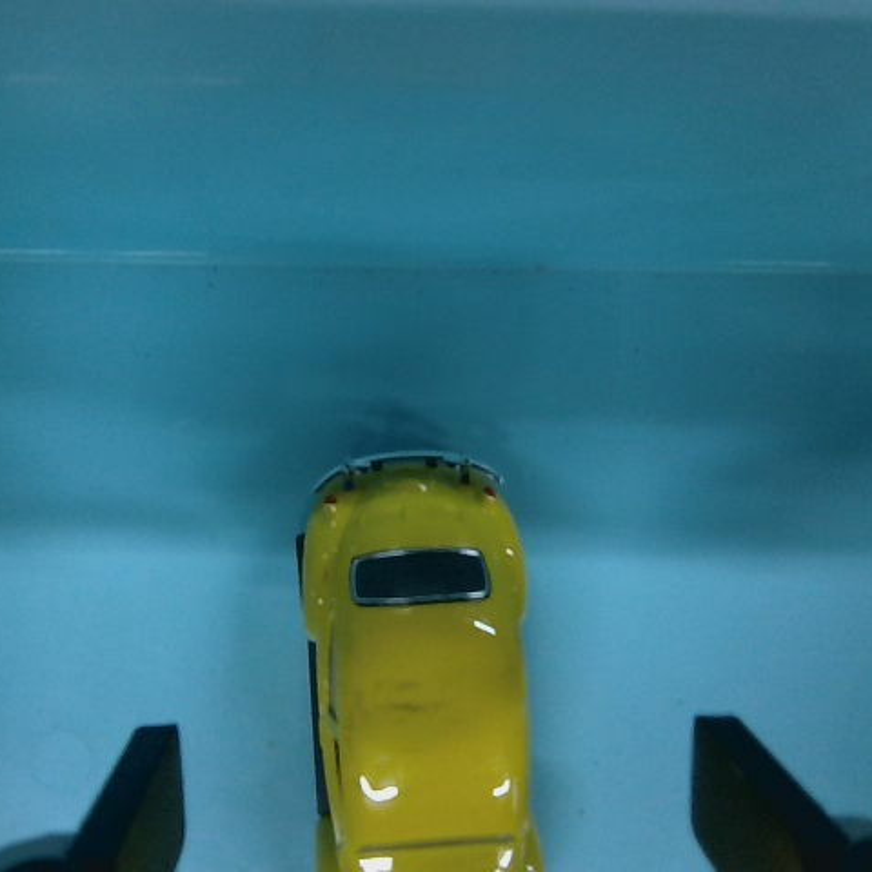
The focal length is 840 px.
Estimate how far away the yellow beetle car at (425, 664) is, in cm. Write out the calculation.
Physical size ≈ 4.1 cm
Edge pixels: (310, 671), (522, 659)
Size in pixels = √((522 − 310)² + (671 − 659)²) = 212 px
Distance from the camera = focal length × physical size ÷ size in pixels = 840 × 4.1 ÷ 212 = 16.2 cm
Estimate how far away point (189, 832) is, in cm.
18.8
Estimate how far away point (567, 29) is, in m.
0.10
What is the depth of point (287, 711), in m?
0.19
